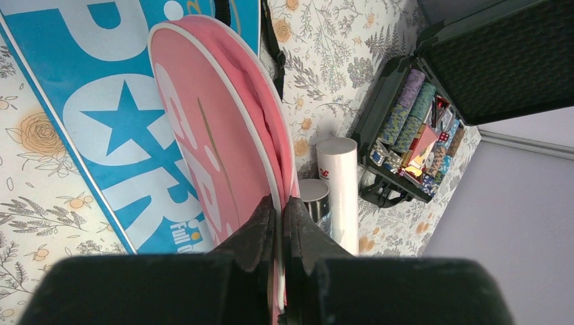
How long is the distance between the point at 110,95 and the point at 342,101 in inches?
13.72

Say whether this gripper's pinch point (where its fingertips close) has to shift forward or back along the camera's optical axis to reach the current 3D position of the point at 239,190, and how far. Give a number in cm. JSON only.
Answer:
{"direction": "forward", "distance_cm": 2.3}

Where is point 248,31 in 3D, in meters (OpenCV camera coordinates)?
(-0.046, -0.157, 0.339)

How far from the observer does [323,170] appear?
1.554 ft

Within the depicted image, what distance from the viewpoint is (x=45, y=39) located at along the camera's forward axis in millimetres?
236

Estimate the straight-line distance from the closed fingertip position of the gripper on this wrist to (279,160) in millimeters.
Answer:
33

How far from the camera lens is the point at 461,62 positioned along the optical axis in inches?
20.74

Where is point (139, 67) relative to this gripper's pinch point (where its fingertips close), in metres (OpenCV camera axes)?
(-0.142, -0.114, 0.131)

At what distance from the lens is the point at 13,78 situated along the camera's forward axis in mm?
250

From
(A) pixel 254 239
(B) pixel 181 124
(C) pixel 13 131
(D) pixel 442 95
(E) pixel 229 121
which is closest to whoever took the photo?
(A) pixel 254 239

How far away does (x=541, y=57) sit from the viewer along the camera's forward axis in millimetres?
492

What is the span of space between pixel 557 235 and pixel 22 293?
108.5 centimetres

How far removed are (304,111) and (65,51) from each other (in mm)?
302

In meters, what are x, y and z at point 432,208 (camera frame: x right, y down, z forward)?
(0.435, 0.130, 0.872)

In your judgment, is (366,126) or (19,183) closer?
(19,183)

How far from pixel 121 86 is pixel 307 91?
0.850ft

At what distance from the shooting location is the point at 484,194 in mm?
902

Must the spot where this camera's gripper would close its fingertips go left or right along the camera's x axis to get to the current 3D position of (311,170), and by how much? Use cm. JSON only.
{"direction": "right", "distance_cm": 4.1}

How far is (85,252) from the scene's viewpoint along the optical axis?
1.068 feet

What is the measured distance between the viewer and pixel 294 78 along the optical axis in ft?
1.398

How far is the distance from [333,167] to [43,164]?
0.358 m

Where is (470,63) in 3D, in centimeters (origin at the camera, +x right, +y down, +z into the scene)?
(33.5, -18.7, 52.9)

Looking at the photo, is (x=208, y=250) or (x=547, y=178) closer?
(x=208, y=250)

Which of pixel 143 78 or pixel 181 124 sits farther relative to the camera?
pixel 143 78

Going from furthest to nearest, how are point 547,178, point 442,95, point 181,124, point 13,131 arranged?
point 547,178 → point 442,95 → point 13,131 → point 181,124

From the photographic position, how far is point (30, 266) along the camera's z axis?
29.7 cm

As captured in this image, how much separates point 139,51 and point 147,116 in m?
0.063
